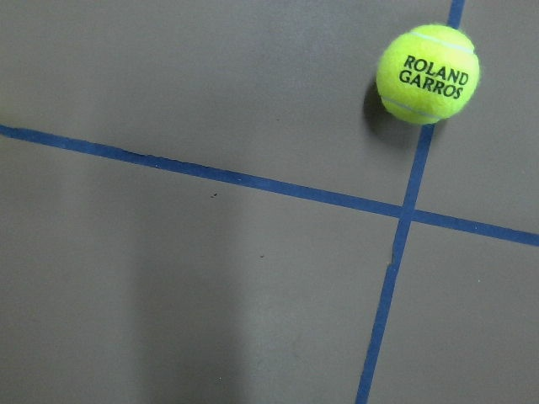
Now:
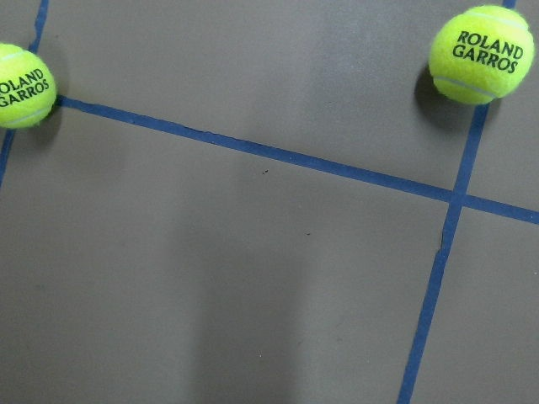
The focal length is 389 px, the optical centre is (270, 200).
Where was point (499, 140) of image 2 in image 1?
[446, 155]
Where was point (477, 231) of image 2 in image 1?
[425, 244]
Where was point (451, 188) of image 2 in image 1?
[401, 203]
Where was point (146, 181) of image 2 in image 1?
[87, 210]
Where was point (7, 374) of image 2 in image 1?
out of view
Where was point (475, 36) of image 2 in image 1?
[421, 62]
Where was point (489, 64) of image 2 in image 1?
[435, 91]
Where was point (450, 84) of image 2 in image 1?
[397, 107]
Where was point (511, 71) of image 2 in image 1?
[457, 96]
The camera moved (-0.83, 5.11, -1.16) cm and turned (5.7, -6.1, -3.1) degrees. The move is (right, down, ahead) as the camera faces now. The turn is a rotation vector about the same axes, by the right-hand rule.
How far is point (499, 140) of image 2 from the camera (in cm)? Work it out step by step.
Match in image 1: (446, 155)
Lens distortion: small
Corrected for the turn = (446, 155) rotated by (-5.7, 6.1, 3.1) degrees = (499, 204)
Shift in y = 204 − 140 = 64 px
Pixels from centre = 204 − 200 = 4 px
Depth = (focal length × move down − pixels from centre × move ahead) ÷ shift = (389 × 5.11 − 4 × (-1.16)) ÷ 64 = (1987.79 − (-4.64)) ÷ 64 = 1992.43 ÷ 64 = 31.1 cm
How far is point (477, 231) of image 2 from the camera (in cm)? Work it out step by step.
Match in image 1: (425, 244)
Lens distortion: small
Corrected for the turn = (425, 244) rotated by (-5.7, 6.1, 3.1) degrees = (475, 297)
Shift in y = 297 − 231 = 66 px
Pixels from centre = 297 − 200 = 97 px
Depth = (focal length × move down − pixels from centre × move ahead) ÷ shift = (389 × 5.11 − 97 × (-1.16)) ÷ 66 = (1987.79 − (-112.52)) ÷ 66 = 2100.31 ÷ 66 = 31.8 cm
